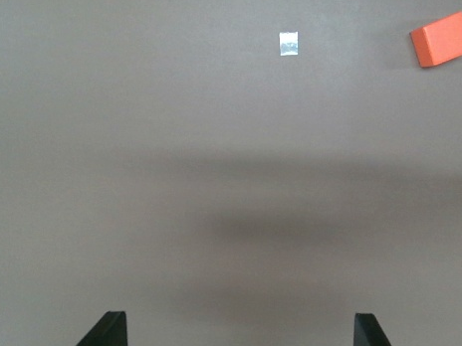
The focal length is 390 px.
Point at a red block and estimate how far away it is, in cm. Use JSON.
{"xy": [443, 40], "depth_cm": 46.6}
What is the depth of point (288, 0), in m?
0.51
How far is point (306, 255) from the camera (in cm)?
59.0
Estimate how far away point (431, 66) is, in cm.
49.7
